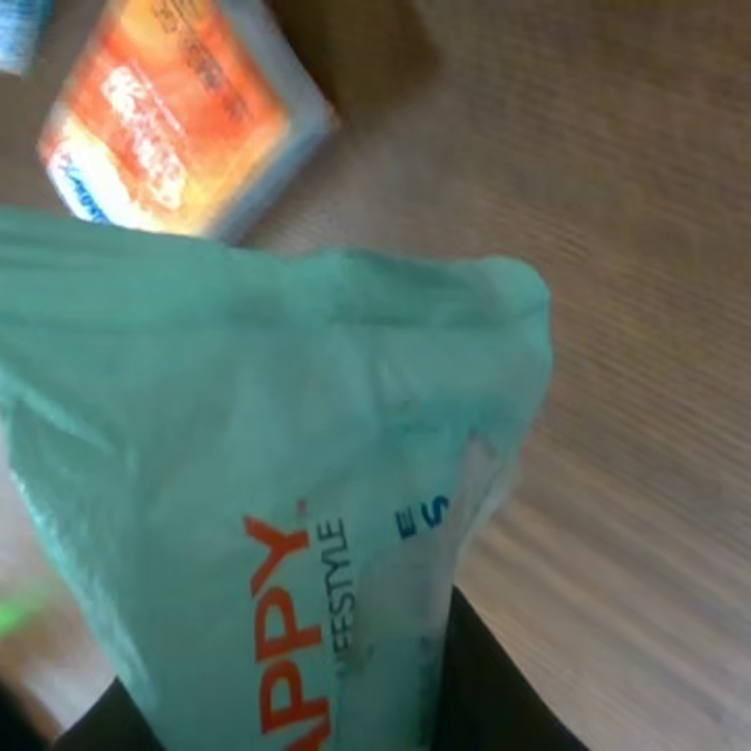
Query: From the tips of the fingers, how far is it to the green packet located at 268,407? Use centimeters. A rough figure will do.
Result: 4 cm
